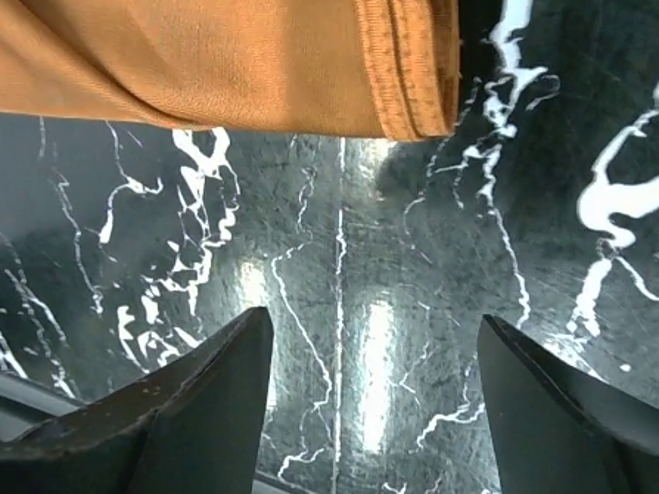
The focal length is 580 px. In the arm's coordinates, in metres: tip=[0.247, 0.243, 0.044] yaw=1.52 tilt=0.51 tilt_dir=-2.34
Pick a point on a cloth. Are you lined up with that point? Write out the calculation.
Cloth: at (267, 12)
Going straight down, the gripper lands at: (415, 262)
Offset right in the picture ≈ -0.031 m
Offset up in the picture ≈ 0.074 m
Picture right, in the arm's axes = (cos(yaw), sin(yaw)) = (cos(1.52), sin(1.52)) = (0.051, 0.999)
Picture up, in the arm's axes = (-sin(yaw), cos(yaw)) = (-0.999, 0.051)
Move = offset right × picture right + offset up × picture up = -0.031 × (0.051, 0.999) + 0.074 × (-0.999, 0.051) = (-0.076, -0.027) m
Goal = tip + move = (0.247, 0.243) + (-0.076, -0.027) = (0.171, 0.216) m
Distance to move = √((-0.076)² + (-0.027)²) = 0.081 m
Lined up (within 0.02 m)? 0.081 ≥ 0.02, so no
